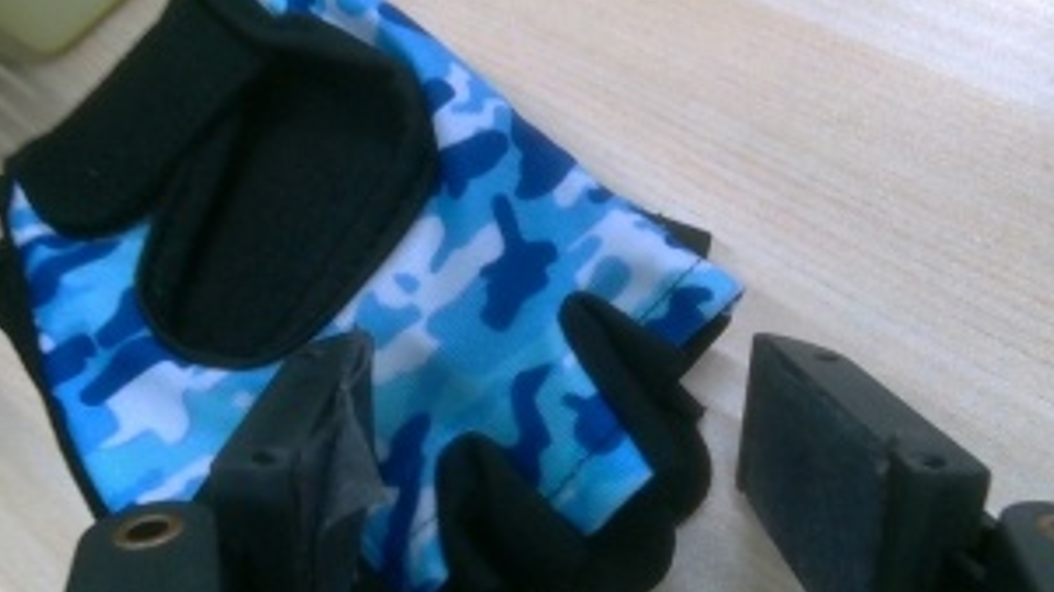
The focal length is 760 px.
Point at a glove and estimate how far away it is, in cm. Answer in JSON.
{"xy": [292, 190], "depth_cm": 11.9}
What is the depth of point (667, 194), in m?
0.135
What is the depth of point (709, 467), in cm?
11.0
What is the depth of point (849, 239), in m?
0.125
